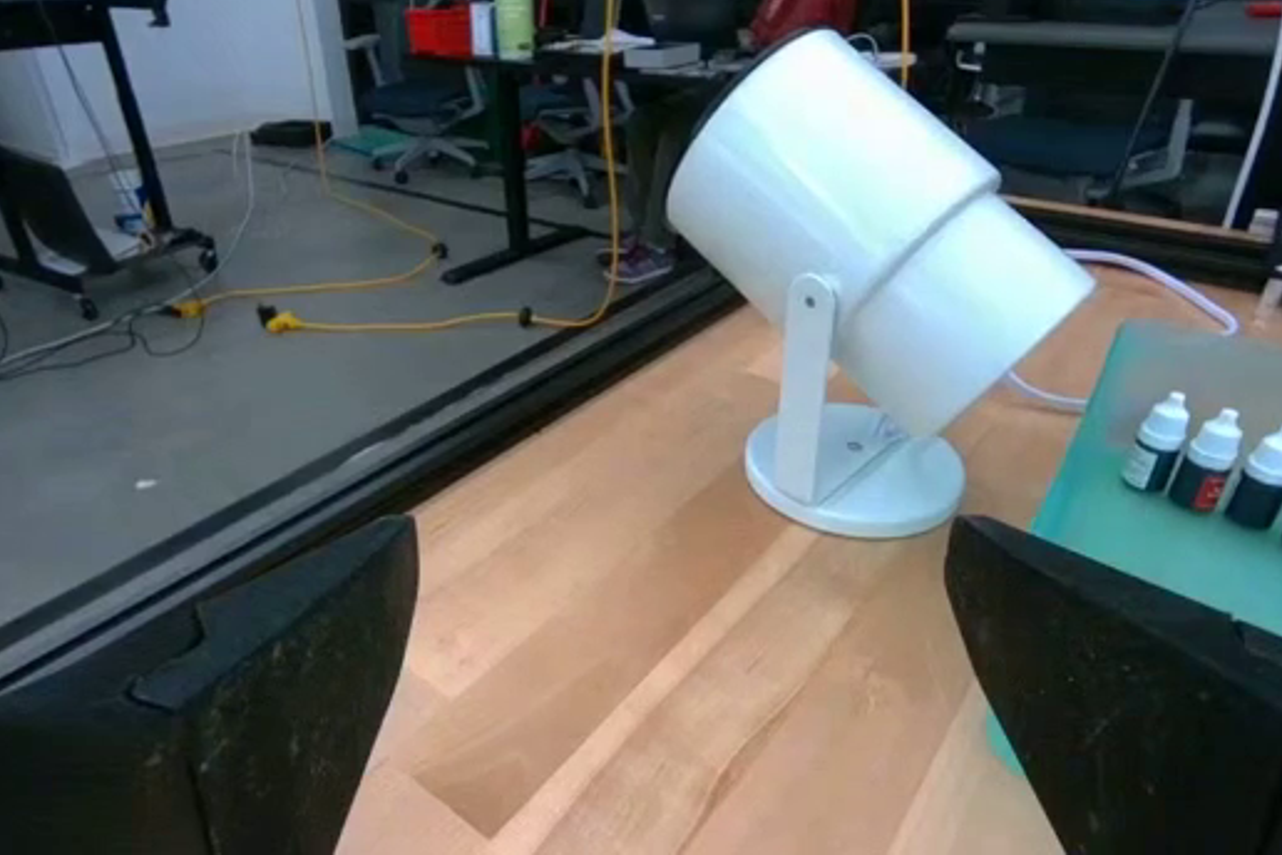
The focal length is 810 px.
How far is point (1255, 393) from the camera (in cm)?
37.8
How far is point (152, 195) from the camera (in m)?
2.46
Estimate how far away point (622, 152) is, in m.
2.65
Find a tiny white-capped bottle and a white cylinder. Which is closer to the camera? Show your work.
Tiny white-capped bottle: at (1163, 431), depth ≈ 37.5 cm
White cylinder: at (833, 187), depth ≈ 30.1 cm
Comparison: 30.1 < 37.5
Closer: white cylinder
